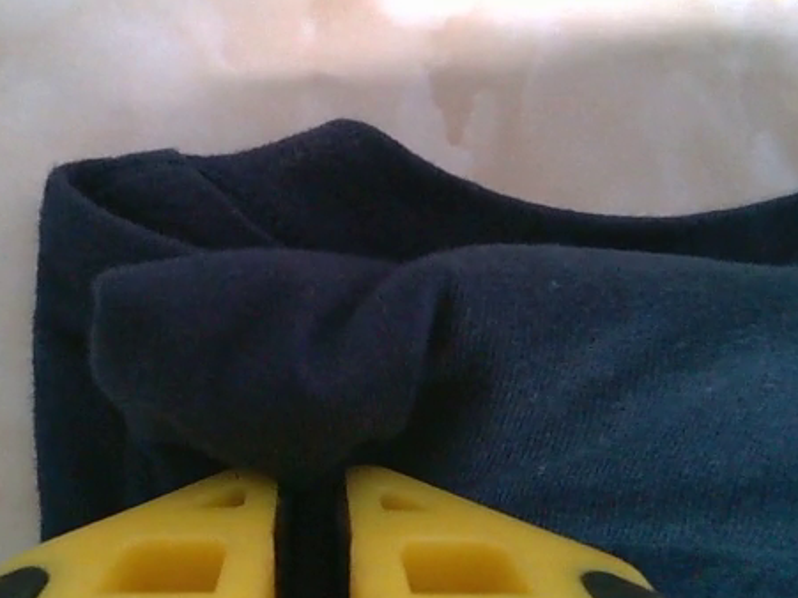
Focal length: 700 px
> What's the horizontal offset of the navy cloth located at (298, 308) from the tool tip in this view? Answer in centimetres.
0.2 centimeters left
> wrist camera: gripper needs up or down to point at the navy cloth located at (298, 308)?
up
